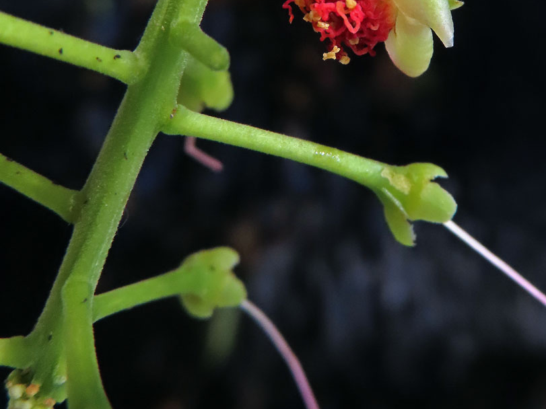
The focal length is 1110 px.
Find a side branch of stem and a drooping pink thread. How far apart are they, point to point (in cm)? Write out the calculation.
Side branch of stem: pixel (274, 145), depth ≈ 9.0 cm
Drooping pink thread: pixel (522, 284), depth ≈ 9.9 cm
Difference across the image ≈ 2.6 cm
Depth difference = 9.9 − 9.0 = 0.9 cm
Distance = √(difference across the image² + depth difference²) = √(2.6² + 0.9²) = 2.8 cm
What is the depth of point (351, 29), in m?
0.09
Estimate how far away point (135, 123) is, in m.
0.09
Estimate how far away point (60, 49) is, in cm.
8.4
